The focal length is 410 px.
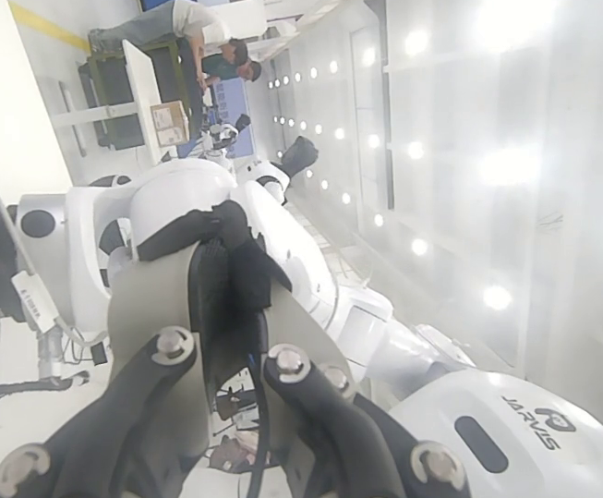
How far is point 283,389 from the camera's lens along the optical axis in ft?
0.280

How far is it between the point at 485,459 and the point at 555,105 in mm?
5264

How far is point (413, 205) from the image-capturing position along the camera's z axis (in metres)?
6.732

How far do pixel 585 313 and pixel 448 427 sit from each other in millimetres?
5218

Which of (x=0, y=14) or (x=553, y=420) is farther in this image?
(x=0, y=14)

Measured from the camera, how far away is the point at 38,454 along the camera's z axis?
0.066 meters

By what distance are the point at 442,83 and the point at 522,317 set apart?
10.420 feet

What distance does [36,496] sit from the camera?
6.2cm

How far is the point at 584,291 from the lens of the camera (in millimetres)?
4845

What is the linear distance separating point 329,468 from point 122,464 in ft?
0.121

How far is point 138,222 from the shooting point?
226 mm

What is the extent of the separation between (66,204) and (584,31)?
5539 mm

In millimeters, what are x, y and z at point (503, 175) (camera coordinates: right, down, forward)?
(2336, -872, 5401)

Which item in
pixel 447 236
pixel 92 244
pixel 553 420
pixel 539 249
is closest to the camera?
pixel 92 244

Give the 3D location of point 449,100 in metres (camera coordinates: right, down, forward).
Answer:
(1.873, -1.963, 5.894)

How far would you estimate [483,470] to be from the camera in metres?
0.431

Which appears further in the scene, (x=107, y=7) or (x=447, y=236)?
(x=447, y=236)

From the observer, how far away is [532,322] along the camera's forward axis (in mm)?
5392

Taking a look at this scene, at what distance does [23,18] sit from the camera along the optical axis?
6.832 feet

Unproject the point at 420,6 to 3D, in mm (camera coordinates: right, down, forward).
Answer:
(1541, -3316, 6042)

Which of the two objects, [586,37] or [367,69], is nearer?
[586,37]

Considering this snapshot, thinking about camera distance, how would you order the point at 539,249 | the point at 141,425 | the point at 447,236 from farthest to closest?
1. the point at 447,236
2. the point at 539,249
3. the point at 141,425

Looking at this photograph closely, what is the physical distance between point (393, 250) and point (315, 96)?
3089 millimetres
